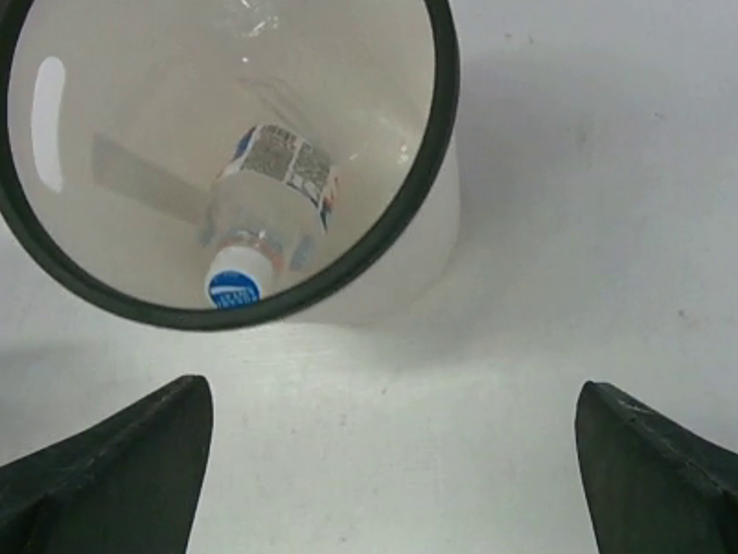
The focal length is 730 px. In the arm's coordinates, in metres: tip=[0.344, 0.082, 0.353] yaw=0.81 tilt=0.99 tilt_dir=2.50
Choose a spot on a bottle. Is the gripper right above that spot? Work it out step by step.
Bottle: pixel (267, 219)
Going straight down, the gripper lands at: (485, 388)
Gap right in the image ≈ -0.105 m
Gap up in the image ≈ 0.087 m
Image right, in the arm's axes = (cos(yaw), sin(yaw)) = (cos(0.81), sin(0.81)) = (0.689, 0.724)
Image up, in the arm's axes = (-sin(yaw), cos(yaw)) = (-0.724, 0.689)
Move = gap right × image right + gap up × image up = -0.105 × (0.689, 0.724) + 0.087 × (-0.724, 0.689) = (-0.135, -0.016) m
New position = tip + move = (0.344, 0.082) + (-0.135, -0.016) = (0.209, 0.066) m
Distance to move = √((-0.135)² + (-0.016)²) = 0.136 m
Lined up (within 0.02 m)? 0.136 ≥ 0.02, so no
